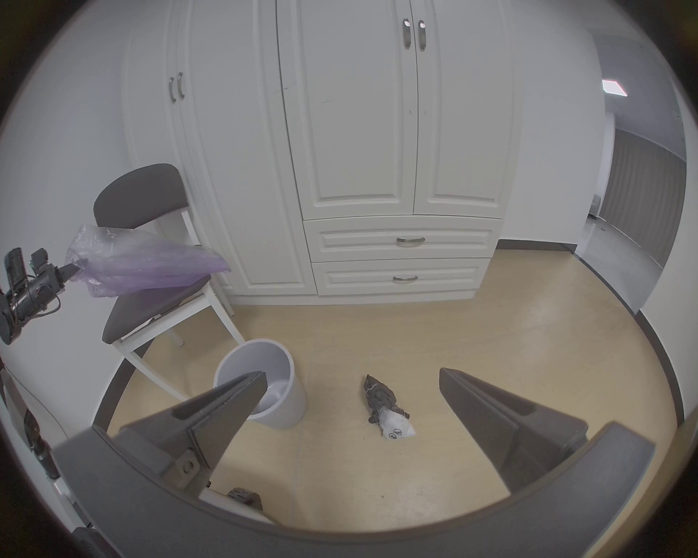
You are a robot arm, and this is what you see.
How far away from the viewer does the point at column 260, row 254 sit?
=> In this image, the depth of the point at column 260, row 254 is roughly 74.9 centimeters.
How far away from the viewer does the point at column 273, row 140 sit?
=> In this image, the depth of the point at column 273, row 140 is roughly 48.4 centimeters.
How far away from the viewer does the point at column 400, row 126 sit?
=> In this image, the depth of the point at column 400, row 126 is roughly 45.7 centimeters.
How far away from the viewer does the point at column 469, row 186 sit?
=> In this image, the depth of the point at column 469, row 186 is roughly 55.1 centimeters.
How far away from the viewer does the point at column 191, row 283 sit?
=> In this image, the depth of the point at column 191, row 283 is roughly 40.8 centimeters.
